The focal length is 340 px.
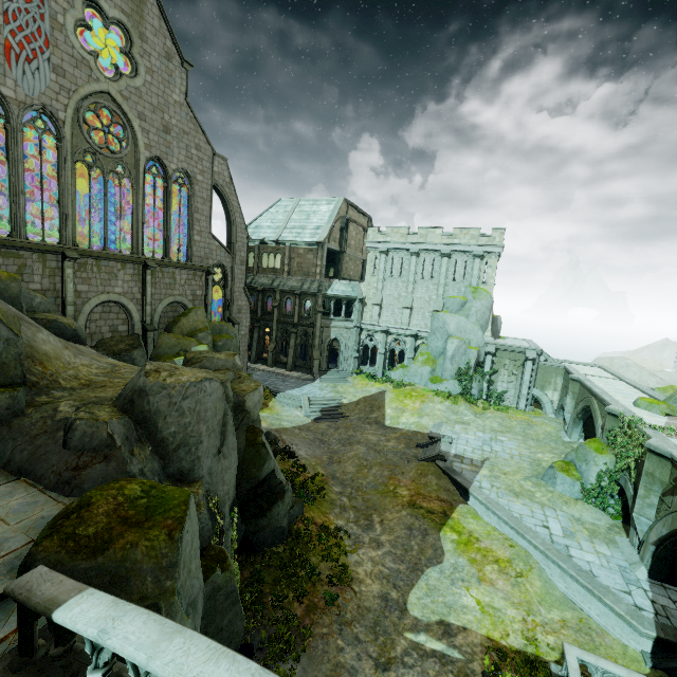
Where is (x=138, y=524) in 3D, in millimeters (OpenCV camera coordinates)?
(-3507, 3248, 5922)

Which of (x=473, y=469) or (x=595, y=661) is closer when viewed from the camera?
(x=595, y=661)

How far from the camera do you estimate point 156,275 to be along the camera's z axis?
80.0ft

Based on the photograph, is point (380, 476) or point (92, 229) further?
point (92, 229)

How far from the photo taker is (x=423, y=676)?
10.1 metres

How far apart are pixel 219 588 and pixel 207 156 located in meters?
29.4

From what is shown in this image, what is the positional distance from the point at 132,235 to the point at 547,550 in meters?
28.8

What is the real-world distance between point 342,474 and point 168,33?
3156 cm

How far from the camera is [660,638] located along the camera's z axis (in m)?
10.6

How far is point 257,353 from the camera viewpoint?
40.3 m

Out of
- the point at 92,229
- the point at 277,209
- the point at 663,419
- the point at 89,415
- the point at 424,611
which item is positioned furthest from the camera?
the point at 277,209

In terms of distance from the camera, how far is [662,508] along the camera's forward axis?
1291cm

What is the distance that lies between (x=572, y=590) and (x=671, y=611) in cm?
281

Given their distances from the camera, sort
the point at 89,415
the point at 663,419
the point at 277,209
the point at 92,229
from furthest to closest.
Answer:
the point at 277,209 > the point at 92,229 > the point at 663,419 > the point at 89,415

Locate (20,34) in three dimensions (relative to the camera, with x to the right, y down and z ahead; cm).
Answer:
(-1530, -1464, 1630)

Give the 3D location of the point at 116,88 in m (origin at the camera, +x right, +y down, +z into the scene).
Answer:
(-13.40, -15.13, 20.47)

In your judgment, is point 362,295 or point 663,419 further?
point 362,295

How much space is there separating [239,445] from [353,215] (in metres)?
37.2

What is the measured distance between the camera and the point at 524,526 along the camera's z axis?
15.4 metres

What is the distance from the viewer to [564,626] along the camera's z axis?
38.7 ft

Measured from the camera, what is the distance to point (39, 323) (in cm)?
1538

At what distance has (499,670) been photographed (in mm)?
10133

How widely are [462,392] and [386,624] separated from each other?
2373 cm
